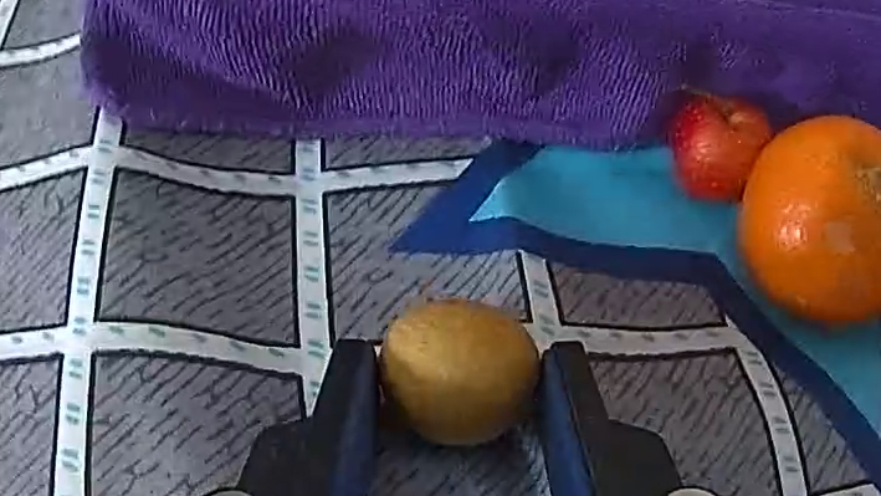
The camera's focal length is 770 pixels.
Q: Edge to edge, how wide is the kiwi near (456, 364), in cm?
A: 2.4 cm
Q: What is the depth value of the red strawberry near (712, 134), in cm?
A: 15.3 cm
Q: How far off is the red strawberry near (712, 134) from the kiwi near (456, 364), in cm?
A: 7.7 cm
